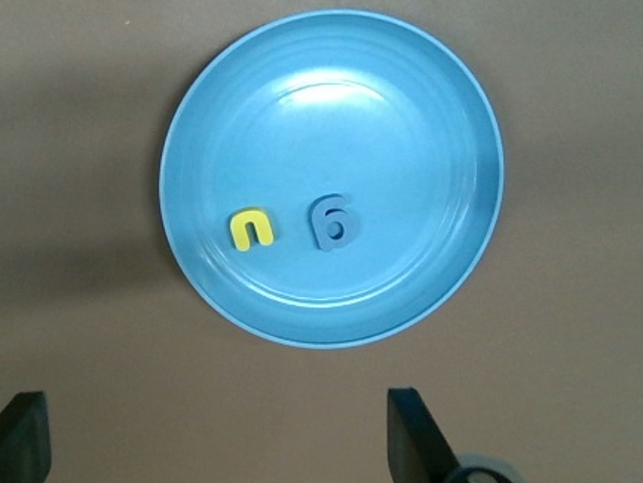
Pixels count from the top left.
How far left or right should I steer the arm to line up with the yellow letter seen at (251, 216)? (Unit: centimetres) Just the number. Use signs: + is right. 0.9
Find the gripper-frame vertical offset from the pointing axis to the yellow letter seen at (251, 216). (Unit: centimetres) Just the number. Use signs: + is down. -2.2
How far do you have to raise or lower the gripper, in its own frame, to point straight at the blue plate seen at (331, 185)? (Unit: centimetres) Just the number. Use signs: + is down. -4.0
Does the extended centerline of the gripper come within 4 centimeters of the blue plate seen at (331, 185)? no
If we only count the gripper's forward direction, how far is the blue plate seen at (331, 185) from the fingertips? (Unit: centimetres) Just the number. 18.8
